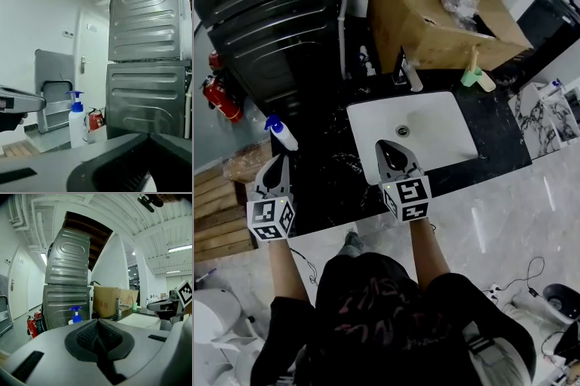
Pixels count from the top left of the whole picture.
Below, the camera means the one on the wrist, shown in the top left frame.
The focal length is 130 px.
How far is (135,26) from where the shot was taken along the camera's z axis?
666mm

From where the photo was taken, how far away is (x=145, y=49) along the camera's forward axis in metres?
0.647

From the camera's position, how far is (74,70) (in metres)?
2.237

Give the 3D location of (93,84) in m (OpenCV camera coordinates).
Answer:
(-0.050, -0.240, 2.827)

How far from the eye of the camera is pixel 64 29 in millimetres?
2186

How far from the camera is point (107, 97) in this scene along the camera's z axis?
878 mm

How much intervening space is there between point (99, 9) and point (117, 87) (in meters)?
2.673

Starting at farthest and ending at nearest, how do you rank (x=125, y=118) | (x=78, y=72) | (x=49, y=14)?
(x=78, y=72)
(x=49, y=14)
(x=125, y=118)

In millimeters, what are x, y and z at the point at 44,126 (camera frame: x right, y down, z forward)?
(-718, 420, 1861)

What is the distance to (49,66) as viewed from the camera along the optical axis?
6.195 feet

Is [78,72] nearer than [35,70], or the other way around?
[35,70]

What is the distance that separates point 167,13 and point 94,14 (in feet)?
8.191

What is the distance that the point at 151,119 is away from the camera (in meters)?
0.688

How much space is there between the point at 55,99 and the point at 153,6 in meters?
1.767

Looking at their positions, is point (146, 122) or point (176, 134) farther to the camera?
point (146, 122)

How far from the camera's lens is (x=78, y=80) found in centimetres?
254.9

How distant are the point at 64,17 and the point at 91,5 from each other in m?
0.792
